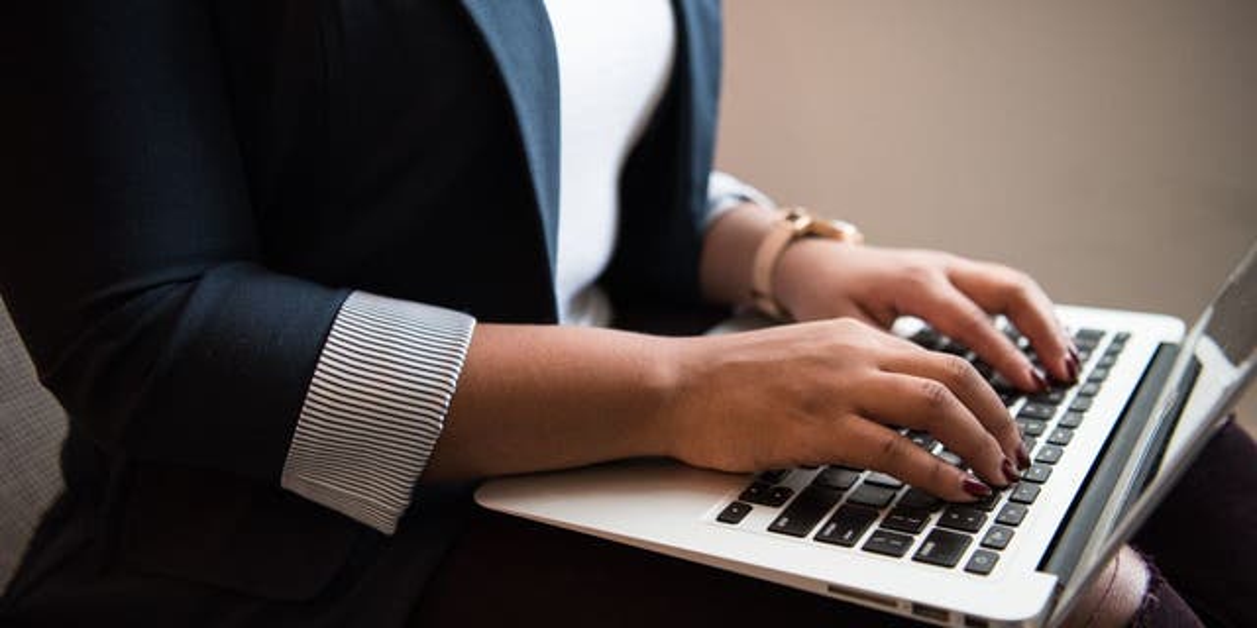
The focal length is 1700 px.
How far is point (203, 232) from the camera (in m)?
0.804
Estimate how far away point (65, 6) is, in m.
0.747
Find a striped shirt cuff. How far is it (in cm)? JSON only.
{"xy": [376, 407], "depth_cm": 79.8}
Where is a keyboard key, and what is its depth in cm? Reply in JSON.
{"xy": [806, 511], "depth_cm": 78.5}
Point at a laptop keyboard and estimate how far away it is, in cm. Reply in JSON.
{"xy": [918, 511], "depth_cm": 78.0}
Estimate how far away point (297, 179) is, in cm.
84.6
